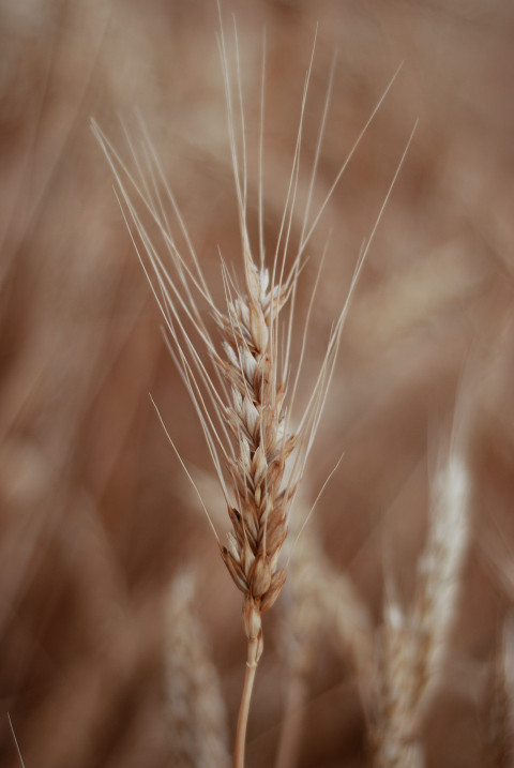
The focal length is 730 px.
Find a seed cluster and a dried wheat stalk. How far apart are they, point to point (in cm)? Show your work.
Seed cluster: at (257, 446), depth: about 15.7 cm
Dried wheat stalk: at (243, 351), depth: about 15.3 cm
Offset across the image: about 2.0 cm
Depth offset = 15.7 - 15.3 = 0.4 cm
Straight-line distance = sqrt(offset across the image^2 + depth offset^2) = sqrt(2.0^2 + 0.4^2) = 2.0 cm
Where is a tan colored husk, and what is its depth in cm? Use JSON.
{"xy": [422, 625], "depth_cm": 22.1}
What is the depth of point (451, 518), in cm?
23.7
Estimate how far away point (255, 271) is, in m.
0.159
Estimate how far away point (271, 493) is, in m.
0.154
